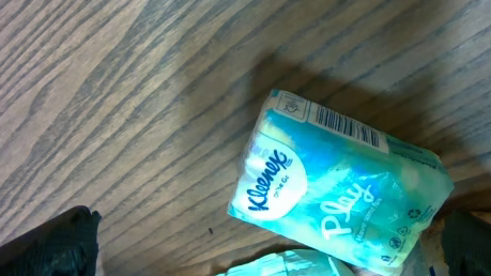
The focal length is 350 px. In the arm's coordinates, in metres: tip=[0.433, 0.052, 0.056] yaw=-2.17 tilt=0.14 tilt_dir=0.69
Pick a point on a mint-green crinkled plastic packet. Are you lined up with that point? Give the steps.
Mint-green crinkled plastic packet: at (341, 187)
Going straight down, the gripper lands at: (290, 159)
Offset right in the picture ≈ 0.019 m
Offset up in the picture ≈ -0.010 m
Picture right, in the arm's axes = (cos(yaw), sin(yaw)) = (cos(-2.17), sin(-2.17)) = (-0.564, -0.826)
Picture up, in the arm's axes = (-sin(yaw), cos(yaw)) = (0.826, -0.564)
Move = offset right × picture right + offset up × picture up = 0.019 × (-0.564, -0.826) + (-0.010) × (0.826, -0.564) = (-0.019, -0.010) m
Goal = tip + move = (0.433, 0.052) + (-0.019, -0.010) = (0.414, 0.042) m
Distance to move = √((-0.019)² + (-0.010)²) = 0.021 m
Lined up (within 0.02 m)? 0.021 ≥ 0.02, so no
